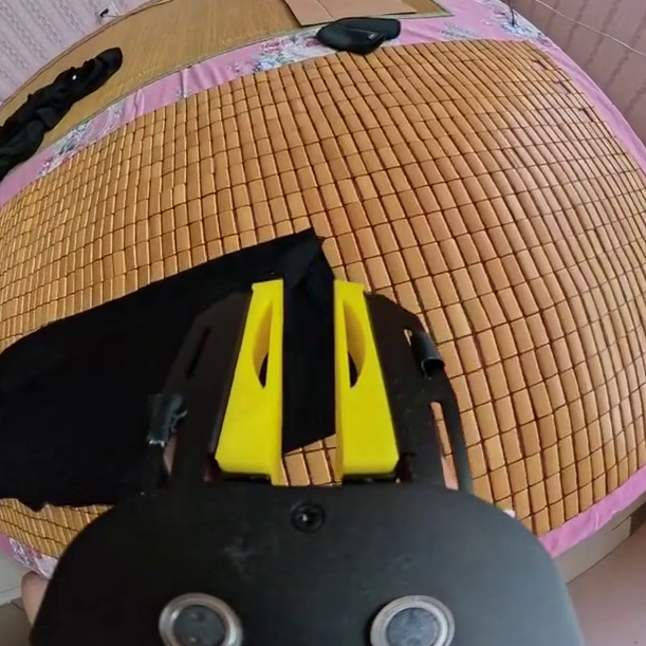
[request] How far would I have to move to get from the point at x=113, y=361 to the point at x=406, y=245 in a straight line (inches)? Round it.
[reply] About 14 in, straight-line.
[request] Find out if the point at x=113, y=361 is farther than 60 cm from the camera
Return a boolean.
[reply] False
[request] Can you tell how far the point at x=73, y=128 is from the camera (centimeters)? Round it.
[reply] The depth is 41 cm.
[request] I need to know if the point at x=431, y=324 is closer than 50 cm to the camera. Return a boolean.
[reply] True
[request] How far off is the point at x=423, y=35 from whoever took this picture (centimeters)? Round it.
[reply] Depth: 35 cm.
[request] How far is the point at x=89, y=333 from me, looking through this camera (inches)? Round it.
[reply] Maybe 12 in.
